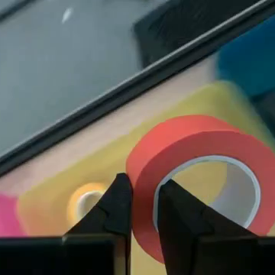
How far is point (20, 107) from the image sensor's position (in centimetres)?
128.8

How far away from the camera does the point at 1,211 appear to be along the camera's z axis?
312 mm

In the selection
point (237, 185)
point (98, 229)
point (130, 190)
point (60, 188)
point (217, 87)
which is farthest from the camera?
point (60, 188)

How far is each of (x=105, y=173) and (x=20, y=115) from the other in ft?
3.749

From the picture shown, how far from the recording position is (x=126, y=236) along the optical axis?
0.064 m

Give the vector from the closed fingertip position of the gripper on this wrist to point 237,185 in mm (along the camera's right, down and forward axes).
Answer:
(43, 1, 5)

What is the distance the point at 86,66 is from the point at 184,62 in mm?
1063

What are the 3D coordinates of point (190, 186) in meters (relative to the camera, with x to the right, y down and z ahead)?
(0.063, 0.058, 0.301)

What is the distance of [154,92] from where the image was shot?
0.325 metres

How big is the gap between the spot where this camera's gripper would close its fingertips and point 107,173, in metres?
0.207

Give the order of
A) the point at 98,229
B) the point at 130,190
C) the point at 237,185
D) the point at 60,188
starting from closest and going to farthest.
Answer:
the point at 98,229
the point at 130,190
the point at 237,185
the point at 60,188

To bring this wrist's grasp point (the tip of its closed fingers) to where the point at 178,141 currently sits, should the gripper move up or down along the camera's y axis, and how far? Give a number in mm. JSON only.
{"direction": "up", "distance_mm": 19}

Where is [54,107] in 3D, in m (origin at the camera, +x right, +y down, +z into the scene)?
(-0.434, -0.153, 1.264)

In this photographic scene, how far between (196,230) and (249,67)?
12.15 inches

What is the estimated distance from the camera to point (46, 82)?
4.261 ft

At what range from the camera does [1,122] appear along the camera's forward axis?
50.49 inches

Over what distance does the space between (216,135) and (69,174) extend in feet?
0.803

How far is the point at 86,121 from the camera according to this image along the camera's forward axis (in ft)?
1.037

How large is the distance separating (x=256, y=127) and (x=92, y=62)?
1164mm

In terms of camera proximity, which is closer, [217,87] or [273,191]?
[273,191]

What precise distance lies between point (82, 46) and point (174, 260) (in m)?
1.381

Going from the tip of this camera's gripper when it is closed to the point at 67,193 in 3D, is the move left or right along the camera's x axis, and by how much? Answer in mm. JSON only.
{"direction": "left", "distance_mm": 91}

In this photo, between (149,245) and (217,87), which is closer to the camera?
(149,245)

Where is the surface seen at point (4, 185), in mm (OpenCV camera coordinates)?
(-181, 65, 321)

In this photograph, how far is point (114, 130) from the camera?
32.1 centimetres

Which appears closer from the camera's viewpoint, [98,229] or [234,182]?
[98,229]

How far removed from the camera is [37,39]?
1.353 metres
